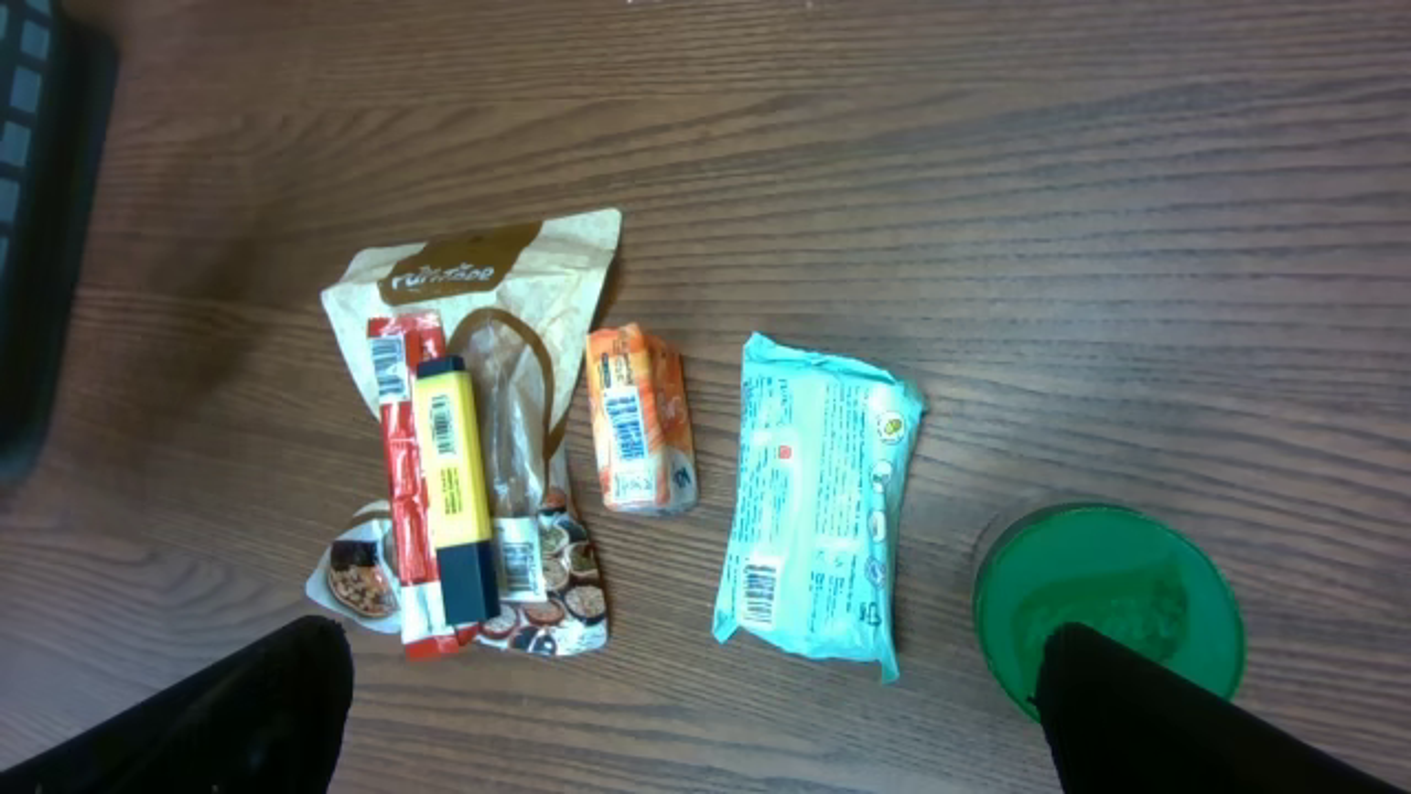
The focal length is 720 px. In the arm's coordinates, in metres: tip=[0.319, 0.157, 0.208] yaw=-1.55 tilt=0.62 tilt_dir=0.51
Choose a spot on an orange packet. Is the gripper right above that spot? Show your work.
Orange packet: pixel (644, 444)
Where the gripper would land: (863, 536)
Gap right in the picture ≈ -0.081 m
Gap up in the picture ≈ 0.036 m
Picture right, in the arm's axes = (cos(yaw), sin(yaw)) = (cos(-1.55), sin(-1.55)) = (0.021, -1.000)
Picture up, in the arm's axes = (-sin(yaw), cos(yaw)) = (1.000, 0.021)
Move = gap right × picture right + gap up × picture up = -0.081 × (0.021, -1.000) + 0.036 × (1.000, 0.021) = (0.034, 0.082) m
Target = tip + move = (0.319, 0.157) + (0.034, 0.082) = (0.353, 0.239) m
Length of the move = √(0.034² + 0.082²) = 0.089 m
Lined up (within 0.02 m)? 0.089 ≥ 0.02, so no
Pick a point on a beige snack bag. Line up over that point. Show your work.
Beige snack bag: pixel (508, 279)
Where the gripper would land: (863, 536)
Gap right in the picture ≈ -0.155 m
Gap up in the picture ≈ 0.112 m
Picture right, in the arm's axes = (cos(yaw), sin(yaw)) = (cos(-1.55), sin(-1.55)) = (0.021, -1.000)
Picture up, in the arm's axes = (-sin(yaw), cos(yaw)) = (1.000, 0.021)
Move = gap right × picture right + gap up × picture up = -0.155 × (0.021, -1.000) + 0.112 × (1.000, 0.021) = (0.109, 0.157) m
Target = tip + move = (0.319, 0.157) + (0.109, 0.157) = (0.428, 0.314) m
Length of the move = √(0.109² + 0.157²) = 0.191 m
Lined up already (within 0.02 m)? 0.191 ≥ 0.02, so no
